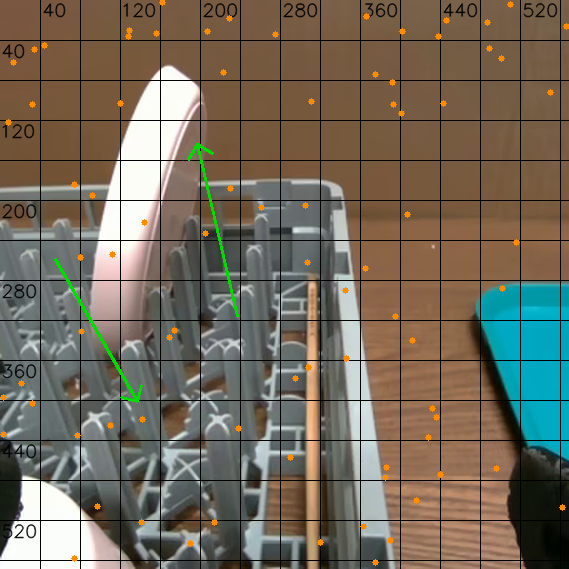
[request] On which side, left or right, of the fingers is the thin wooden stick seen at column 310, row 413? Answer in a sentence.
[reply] In this image, the thin wooden stick seen at column 310, row 413 sits on the gripper's right.
